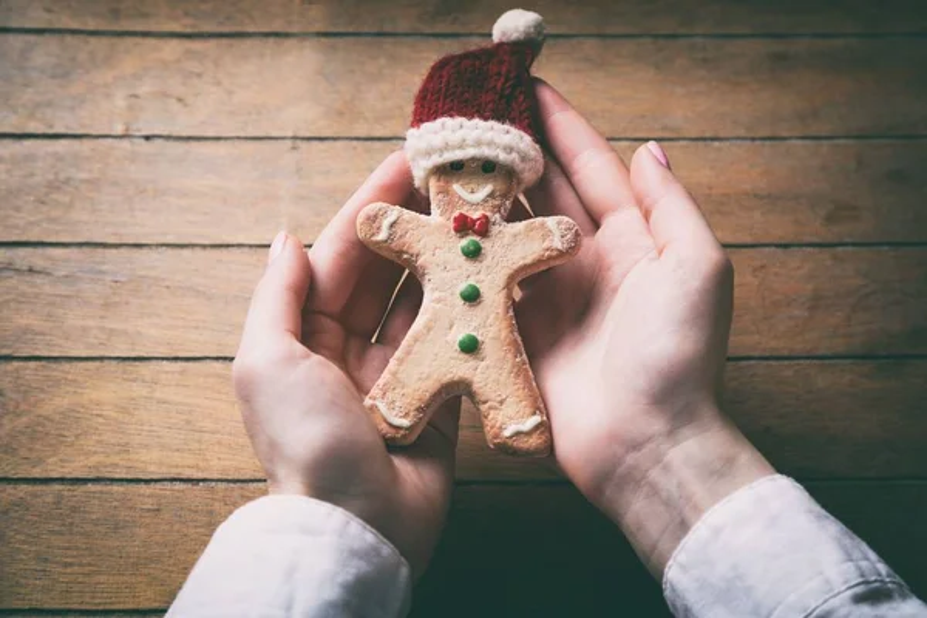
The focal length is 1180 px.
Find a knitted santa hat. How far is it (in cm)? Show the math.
Pixel: (482, 105)
Edges: (425, 189), (539, 16)
Size in pixels = √((539 − 425)² + (189 − 16)²) = 207 px
Real size ≈ 7.3 cm
Depth = focal length × real size ÷ size in pixels = 1180 × 7.3 ÷ 207 = 41.6 cm
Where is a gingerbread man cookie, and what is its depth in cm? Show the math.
Pixel: (471, 246)
Edges: (490, 444), (505, 14)
Size in pixels = √((505 − 490)² + (444 − 14)²) = 430 px
Real size ≈ 14.9 cm
Depth = focal length × real size ÷ size in pixels = 1180 × 14.9 ÷ 430 = 40.9 cm
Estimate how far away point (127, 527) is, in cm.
45.4
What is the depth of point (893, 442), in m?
0.465
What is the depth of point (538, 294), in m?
0.440
